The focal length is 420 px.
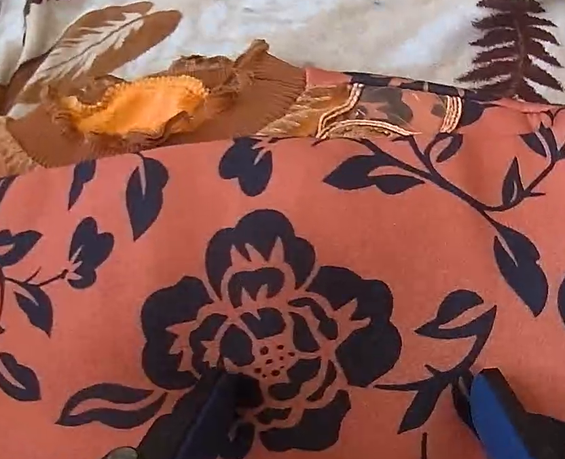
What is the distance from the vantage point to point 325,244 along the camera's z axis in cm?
12.6

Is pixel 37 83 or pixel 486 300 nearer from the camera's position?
pixel 486 300

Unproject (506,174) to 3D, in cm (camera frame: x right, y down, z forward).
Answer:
(7.7, -2.0, 12.9)

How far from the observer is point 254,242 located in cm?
13.0

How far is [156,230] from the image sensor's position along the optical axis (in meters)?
0.138

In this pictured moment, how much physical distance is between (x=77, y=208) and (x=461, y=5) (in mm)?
220

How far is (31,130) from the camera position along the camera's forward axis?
0.604ft

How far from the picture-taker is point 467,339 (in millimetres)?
109

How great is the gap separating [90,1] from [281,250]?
0.325 m

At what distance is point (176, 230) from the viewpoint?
136mm

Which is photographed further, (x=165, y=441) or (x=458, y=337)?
(x=458, y=337)

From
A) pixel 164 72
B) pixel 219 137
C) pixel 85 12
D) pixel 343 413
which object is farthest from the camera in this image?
pixel 85 12

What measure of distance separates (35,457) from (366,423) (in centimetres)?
10.8

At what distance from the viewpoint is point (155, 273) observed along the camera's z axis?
130mm

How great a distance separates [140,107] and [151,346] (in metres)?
0.116

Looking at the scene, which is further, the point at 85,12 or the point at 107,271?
the point at 85,12

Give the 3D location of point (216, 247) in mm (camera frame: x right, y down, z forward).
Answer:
(-21, 6, 131)

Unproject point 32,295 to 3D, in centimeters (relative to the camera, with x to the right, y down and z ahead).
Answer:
(-9.5, 2.2, 13.5)

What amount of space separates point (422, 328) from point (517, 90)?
0.457 ft

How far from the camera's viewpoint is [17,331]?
0.418 feet

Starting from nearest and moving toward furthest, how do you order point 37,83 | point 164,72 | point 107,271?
point 107,271 → point 164,72 → point 37,83

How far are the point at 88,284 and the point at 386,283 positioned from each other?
0.325 feet

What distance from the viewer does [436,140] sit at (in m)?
0.140
